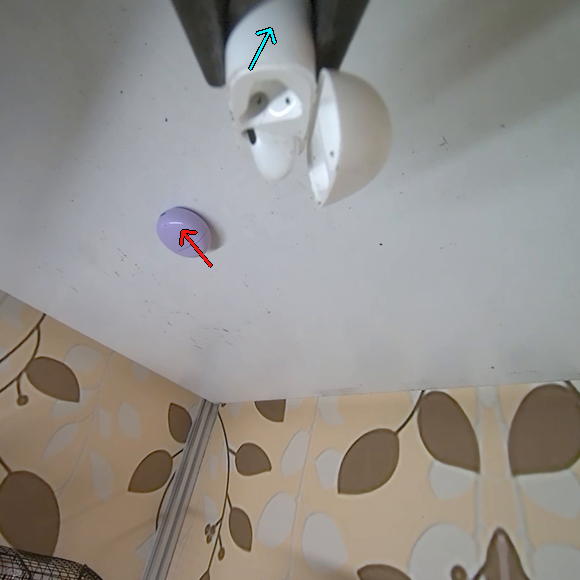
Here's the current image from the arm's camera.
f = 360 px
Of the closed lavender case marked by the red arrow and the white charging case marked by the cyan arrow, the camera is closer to the white charging case.
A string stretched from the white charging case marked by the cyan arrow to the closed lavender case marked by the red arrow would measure 244 mm.
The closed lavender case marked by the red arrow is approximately 50 mm in width.
